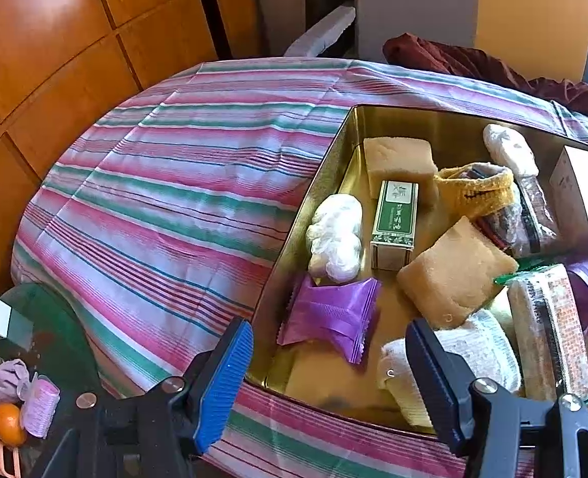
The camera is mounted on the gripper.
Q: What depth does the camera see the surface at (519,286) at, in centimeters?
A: 15.5cm
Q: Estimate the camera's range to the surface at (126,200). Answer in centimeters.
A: 36.9cm
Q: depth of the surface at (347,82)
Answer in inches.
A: 16.8in
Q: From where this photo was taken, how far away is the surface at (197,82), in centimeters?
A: 55.2cm
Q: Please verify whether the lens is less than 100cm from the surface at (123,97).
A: Yes
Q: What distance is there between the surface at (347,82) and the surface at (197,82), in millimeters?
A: 311mm
